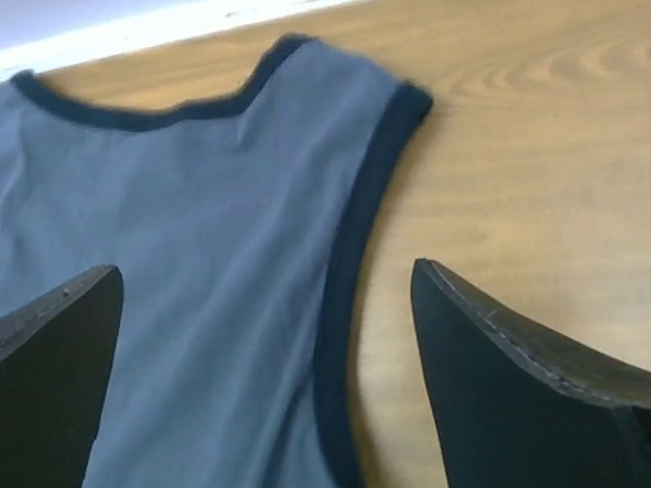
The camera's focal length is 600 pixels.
1. Is the hem at <409, 104> on the gripper's right or left side?
Right
2. How far past the fingertips, in the pointing direction, is the hem at <409, 104>? No need to be exact.
6in
